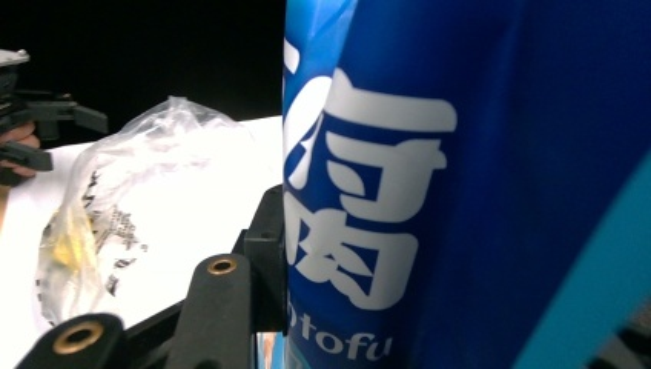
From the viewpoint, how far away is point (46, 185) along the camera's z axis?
43.3 centimetres

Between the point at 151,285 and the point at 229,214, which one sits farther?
the point at 229,214

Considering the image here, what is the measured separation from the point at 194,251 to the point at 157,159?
0.472 feet

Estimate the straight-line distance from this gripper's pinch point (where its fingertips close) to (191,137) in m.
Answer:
0.400

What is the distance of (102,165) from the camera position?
0.382 metres

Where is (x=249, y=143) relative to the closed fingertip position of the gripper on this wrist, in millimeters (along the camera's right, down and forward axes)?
(-107, -59, 321)

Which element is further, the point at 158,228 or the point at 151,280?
the point at 158,228

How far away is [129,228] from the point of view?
376 mm

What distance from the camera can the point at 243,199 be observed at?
0.431 meters

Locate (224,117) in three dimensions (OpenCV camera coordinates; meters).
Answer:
(-0.139, -0.093, 0.465)

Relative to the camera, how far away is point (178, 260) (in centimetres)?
36.5

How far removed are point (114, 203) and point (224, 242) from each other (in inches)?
5.32

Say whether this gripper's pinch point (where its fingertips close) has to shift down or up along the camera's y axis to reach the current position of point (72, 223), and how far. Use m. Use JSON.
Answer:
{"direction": "down", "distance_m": 0.029}

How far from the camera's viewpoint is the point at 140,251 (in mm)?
364

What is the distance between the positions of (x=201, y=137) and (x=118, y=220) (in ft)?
0.494

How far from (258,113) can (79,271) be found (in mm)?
519

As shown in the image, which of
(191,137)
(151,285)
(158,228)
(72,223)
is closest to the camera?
(72,223)

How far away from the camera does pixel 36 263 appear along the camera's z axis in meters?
0.349

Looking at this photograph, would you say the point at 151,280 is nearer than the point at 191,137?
Yes

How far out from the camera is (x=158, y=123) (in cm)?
41.7

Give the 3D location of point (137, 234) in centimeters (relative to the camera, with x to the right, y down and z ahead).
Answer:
(-21.1, 5.7, 37.5)

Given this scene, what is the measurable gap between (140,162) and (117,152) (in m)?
0.036

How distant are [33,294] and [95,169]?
13.6 cm

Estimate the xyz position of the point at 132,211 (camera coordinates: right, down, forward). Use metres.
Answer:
(-0.227, 0.032, 0.392)

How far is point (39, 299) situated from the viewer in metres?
0.295

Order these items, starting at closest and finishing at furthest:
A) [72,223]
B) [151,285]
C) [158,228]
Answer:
[72,223] < [151,285] < [158,228]
